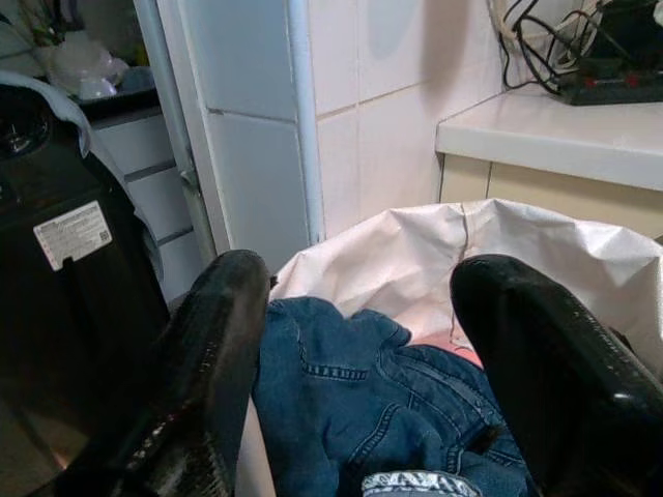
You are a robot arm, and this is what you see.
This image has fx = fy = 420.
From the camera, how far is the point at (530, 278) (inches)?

In camera coordinates, the point at (530, 278) has a depth of 3.1 in.

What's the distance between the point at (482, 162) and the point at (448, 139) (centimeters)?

Taking depth into account, the point at (482, 162) and the point at (448, 139) are 4.9 cm apart.

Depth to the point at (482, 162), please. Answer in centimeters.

In camera coordinates, the point at (482, 162) has a depth of 49.6 cm.

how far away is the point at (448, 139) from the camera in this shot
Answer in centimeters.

The point at (448, 139) sits 49.4 cm from the camera.

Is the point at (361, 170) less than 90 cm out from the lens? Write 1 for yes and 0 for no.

1

